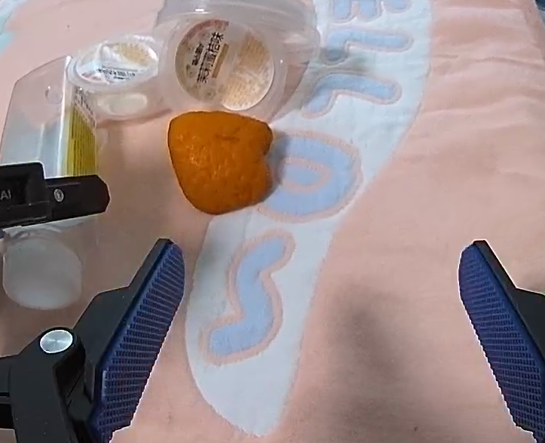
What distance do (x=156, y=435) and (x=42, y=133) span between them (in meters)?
0.169

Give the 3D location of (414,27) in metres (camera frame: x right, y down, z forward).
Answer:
(0.090, -0.121, 0.265)

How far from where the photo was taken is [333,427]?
0.522 ft

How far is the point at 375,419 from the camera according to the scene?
0.156 metres

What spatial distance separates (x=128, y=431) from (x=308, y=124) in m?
0.177

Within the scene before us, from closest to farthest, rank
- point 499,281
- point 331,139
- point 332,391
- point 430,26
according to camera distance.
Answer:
1. point 499,281
2. point 332,391
3. point 331,139
4. point 430,26

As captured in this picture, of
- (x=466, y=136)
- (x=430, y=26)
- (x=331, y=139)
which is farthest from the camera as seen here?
(x=430, y=26)

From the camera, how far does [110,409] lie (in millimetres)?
76

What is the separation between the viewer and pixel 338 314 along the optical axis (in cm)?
18.4

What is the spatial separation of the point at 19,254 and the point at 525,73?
0.275 m

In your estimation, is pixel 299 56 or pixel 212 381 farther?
pixel 299 56

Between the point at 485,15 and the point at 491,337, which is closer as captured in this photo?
the point at 491,337

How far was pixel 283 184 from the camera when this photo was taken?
22.8 cm

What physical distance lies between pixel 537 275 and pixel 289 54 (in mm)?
166

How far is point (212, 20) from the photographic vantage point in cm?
22.3

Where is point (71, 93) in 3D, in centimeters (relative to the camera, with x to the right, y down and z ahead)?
(-12.2, -7.1, 25.3)

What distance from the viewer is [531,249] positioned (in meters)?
0.169

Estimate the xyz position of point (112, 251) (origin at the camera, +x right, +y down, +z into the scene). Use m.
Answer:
(-0.083, 0.018, 0.232)

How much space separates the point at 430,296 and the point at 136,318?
4.77 inches

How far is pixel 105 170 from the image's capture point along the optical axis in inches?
10.58

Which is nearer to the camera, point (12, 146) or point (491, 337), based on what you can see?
point (491, 337)

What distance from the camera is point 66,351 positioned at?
0.258 ft

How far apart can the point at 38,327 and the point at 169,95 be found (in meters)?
0.149
